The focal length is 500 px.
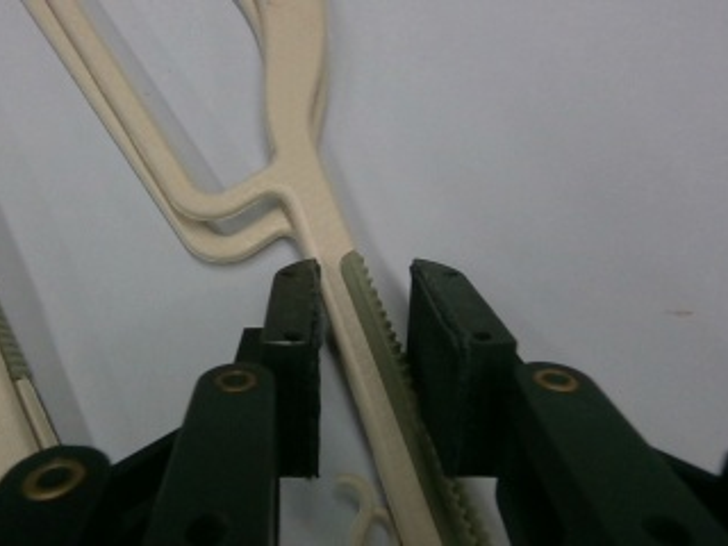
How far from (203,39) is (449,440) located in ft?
0.42

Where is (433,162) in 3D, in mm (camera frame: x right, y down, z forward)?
(18, -28, 129)

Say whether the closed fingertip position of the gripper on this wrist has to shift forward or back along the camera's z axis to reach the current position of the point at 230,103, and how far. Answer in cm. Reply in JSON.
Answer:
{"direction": "forward", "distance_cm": 1.9}

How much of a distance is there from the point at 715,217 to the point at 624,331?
0.04 meters

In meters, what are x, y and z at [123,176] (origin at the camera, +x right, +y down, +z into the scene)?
(-0.062, -0.025, 0.122)

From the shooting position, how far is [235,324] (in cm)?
11.0

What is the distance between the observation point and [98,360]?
105 mm

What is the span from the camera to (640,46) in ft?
0.48

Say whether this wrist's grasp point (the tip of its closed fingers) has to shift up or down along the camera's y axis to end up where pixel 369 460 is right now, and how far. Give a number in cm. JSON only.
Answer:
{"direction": "down", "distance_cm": 2.7}

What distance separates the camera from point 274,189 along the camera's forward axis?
0.10 meters

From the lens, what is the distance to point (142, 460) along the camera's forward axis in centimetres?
6.2

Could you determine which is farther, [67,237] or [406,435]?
[67,237]

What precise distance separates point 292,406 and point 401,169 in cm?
7.5

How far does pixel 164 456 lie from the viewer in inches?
2.51

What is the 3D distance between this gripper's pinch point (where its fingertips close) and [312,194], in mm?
28

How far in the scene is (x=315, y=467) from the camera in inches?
2.92

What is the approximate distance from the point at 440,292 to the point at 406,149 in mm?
59

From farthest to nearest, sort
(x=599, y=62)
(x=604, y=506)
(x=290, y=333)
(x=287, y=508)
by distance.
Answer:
(x=599, y=62), (x=287, y=508), (x=290, y=333), (x=604, y=506)

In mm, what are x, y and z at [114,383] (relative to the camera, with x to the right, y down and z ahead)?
(-54, 24, 104)

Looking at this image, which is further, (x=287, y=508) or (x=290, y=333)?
(x=287, y=508)

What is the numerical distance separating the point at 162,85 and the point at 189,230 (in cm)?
4.7

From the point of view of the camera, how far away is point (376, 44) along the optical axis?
142 millimetres

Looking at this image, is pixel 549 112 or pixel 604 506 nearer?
pixel 604 506

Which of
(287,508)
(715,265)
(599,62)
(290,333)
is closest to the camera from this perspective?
(290,333)

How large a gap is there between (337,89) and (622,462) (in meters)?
0.11

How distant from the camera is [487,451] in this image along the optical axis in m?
0.07

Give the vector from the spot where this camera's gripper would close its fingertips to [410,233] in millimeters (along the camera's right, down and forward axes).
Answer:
(12, -16, 9)
